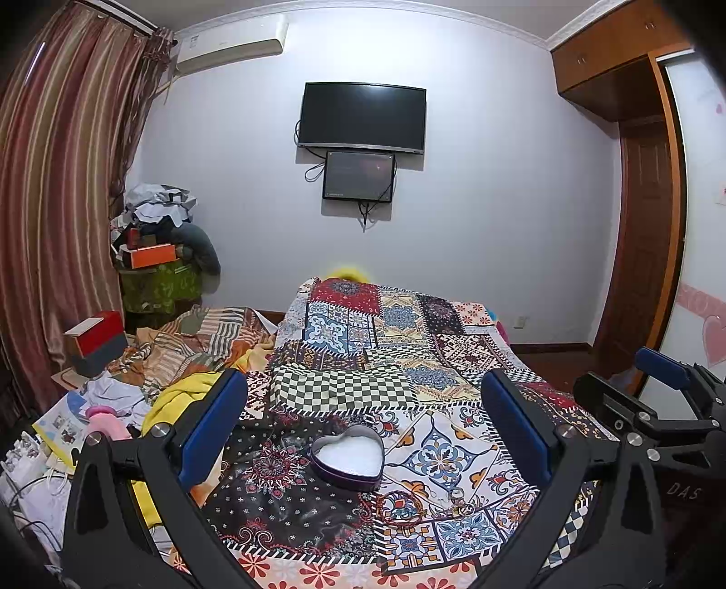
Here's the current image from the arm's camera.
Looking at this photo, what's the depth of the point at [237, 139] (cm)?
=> Somewhere near 145.6 cm.
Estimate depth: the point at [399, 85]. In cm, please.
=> It's roughly 131.8 cm from the lens.
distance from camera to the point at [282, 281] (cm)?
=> Its depth is about 172.7 cm.
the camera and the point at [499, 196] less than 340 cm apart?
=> Yep
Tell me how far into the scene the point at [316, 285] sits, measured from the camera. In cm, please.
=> 100.1 cm from the camera.
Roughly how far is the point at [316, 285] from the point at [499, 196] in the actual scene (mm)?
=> My estimate is 1320 mm.
